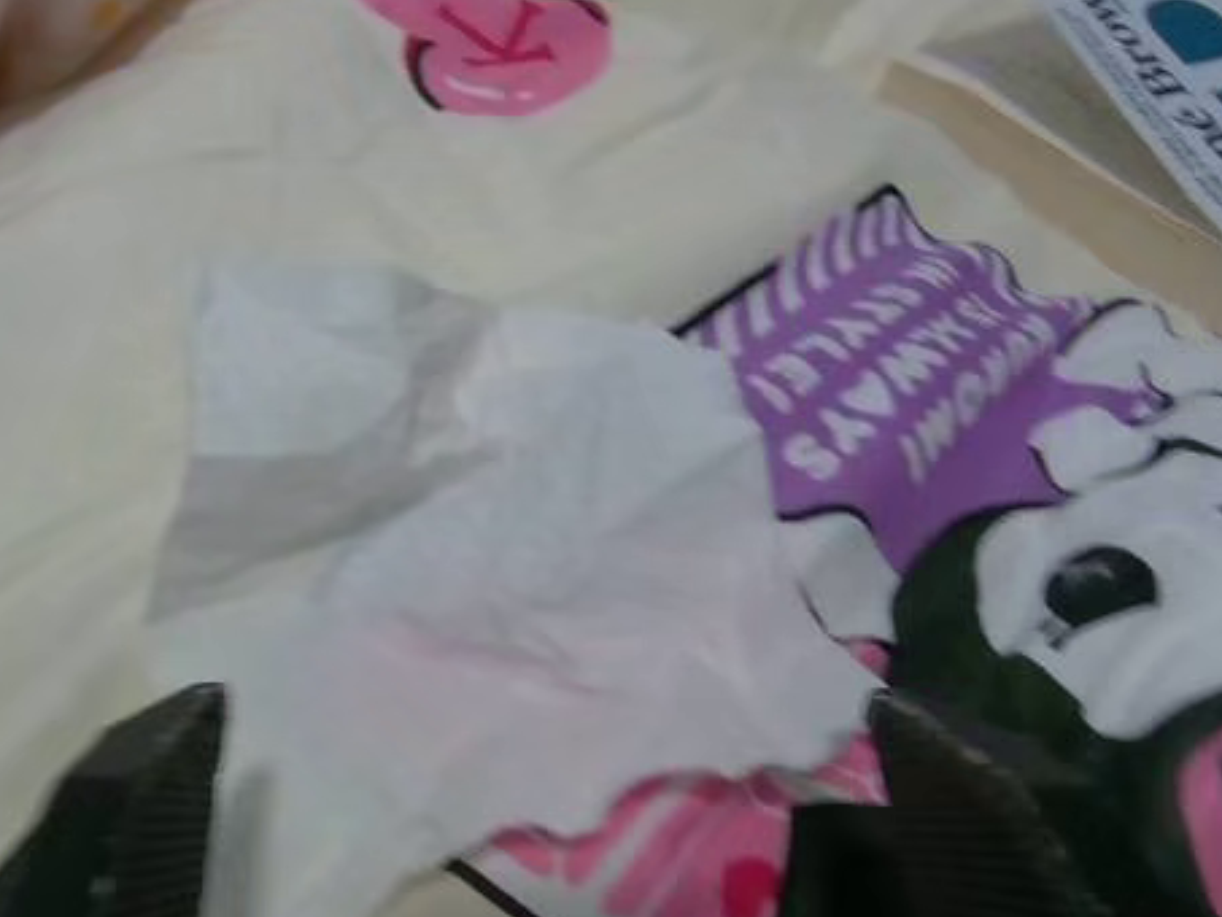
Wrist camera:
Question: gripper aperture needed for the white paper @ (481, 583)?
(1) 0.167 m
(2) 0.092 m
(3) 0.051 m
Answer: 2

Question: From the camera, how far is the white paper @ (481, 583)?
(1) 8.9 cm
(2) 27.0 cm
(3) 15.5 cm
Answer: 3

